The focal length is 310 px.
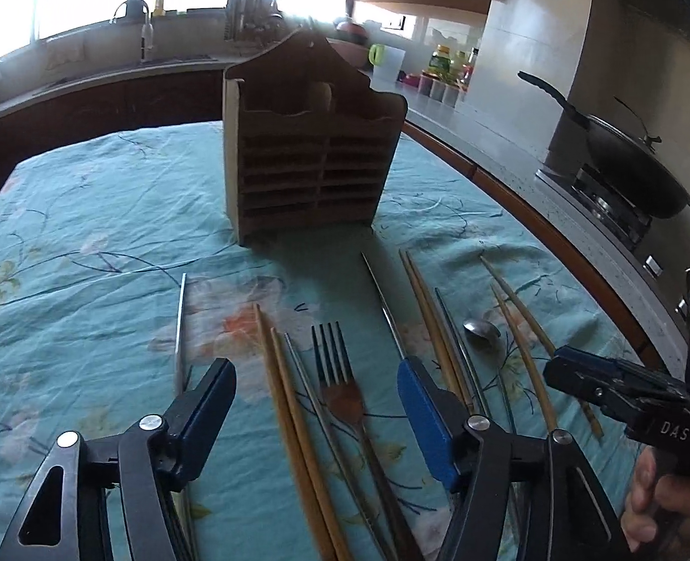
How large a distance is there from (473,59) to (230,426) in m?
1.311

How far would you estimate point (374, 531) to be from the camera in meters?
0.121

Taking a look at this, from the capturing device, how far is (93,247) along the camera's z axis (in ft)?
0.678

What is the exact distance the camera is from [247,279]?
22.5 centimetres

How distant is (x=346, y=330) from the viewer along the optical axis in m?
0.214

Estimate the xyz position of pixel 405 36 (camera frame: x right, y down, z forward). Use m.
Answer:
(0.340, -1.214, 1.185)

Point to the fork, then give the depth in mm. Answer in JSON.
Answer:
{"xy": [337, 375], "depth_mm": 187}

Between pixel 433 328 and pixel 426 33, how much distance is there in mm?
1486

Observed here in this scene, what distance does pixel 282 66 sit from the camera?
8.37 inches

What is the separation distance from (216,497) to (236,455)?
0.087ft

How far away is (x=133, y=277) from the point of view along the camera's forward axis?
0.198 metres

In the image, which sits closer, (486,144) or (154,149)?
(154,149)

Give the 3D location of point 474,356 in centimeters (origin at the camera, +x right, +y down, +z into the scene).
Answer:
(10.2, 5.8, 22.2)

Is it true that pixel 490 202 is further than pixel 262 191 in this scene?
Yes

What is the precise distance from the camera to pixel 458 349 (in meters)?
0.223

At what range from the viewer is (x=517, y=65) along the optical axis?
61.3 centimetres

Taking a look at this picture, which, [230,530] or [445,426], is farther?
[230,530]

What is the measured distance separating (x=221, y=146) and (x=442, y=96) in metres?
0.876
